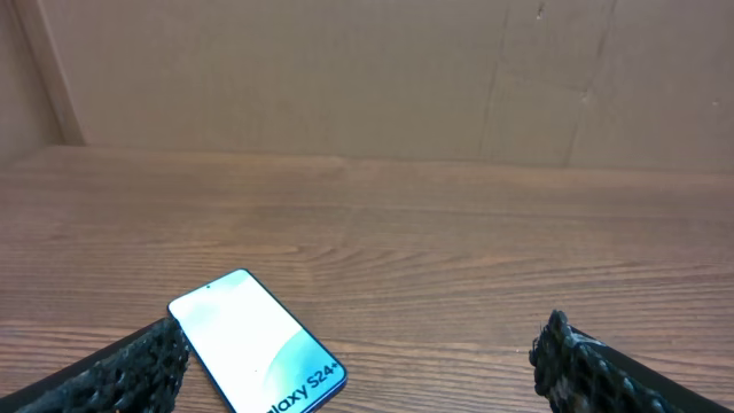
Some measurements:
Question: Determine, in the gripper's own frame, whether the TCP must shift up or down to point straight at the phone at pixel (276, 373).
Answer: down

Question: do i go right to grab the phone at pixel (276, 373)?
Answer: No.

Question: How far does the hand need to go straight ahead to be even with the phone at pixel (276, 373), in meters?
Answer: 0.112

